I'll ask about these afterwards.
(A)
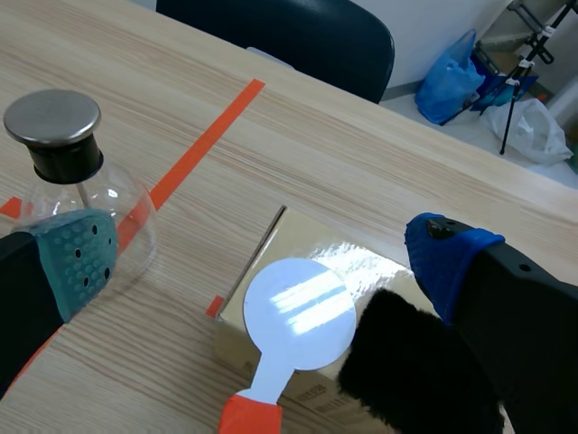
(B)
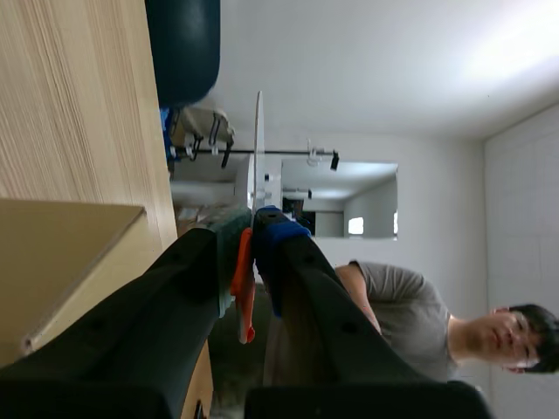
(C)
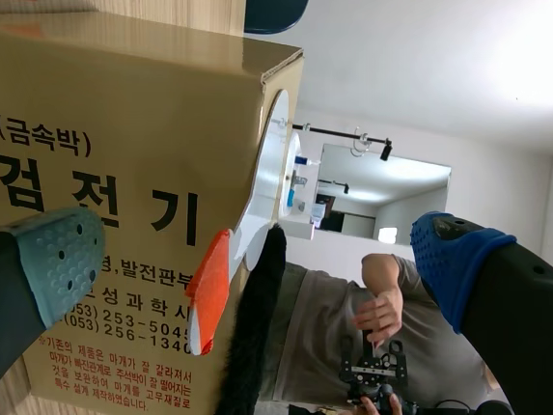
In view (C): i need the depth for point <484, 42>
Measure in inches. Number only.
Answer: 58.3
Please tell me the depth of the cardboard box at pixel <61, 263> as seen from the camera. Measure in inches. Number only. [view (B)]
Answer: 5.6
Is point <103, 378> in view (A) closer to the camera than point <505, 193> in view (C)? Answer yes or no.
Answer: yes
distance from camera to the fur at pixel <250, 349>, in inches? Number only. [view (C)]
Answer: 6.0
